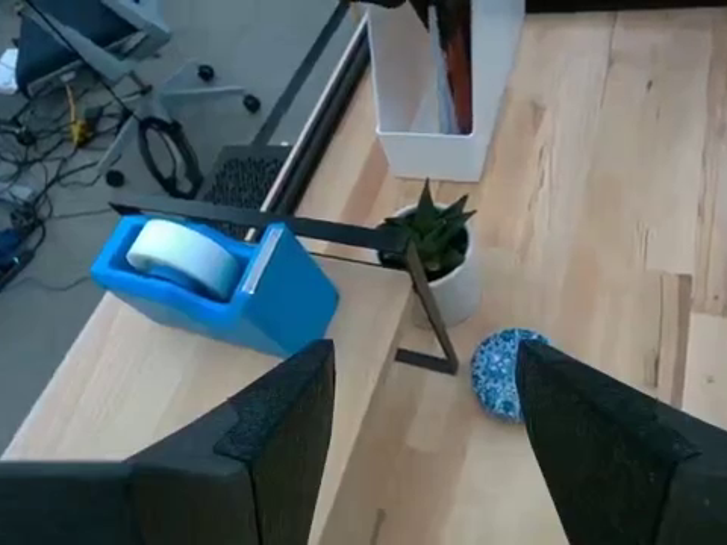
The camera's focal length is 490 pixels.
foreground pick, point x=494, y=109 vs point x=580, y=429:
point x=580, y=429
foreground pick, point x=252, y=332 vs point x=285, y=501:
point x=285, y=501
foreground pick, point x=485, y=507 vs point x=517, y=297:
point x=485, y=507
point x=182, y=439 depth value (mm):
63
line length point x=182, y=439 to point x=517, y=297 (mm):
360
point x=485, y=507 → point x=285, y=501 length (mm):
298
